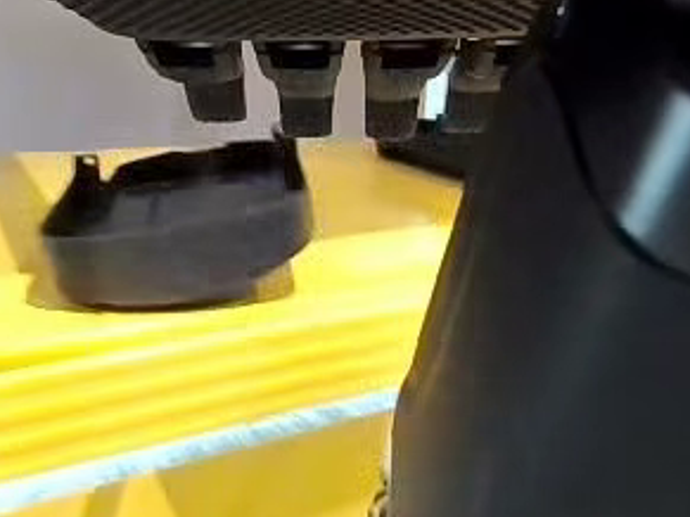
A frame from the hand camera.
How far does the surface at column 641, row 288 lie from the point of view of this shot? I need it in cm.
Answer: 6.2 centimeters
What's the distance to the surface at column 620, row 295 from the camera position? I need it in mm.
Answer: 63 millimeters
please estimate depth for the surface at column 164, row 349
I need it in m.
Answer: 0.311 meters
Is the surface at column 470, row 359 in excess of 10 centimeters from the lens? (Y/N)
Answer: N
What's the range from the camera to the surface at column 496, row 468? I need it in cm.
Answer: 7.6 centimeters
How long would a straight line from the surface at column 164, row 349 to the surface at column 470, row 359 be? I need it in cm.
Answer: 25.1 centimeters
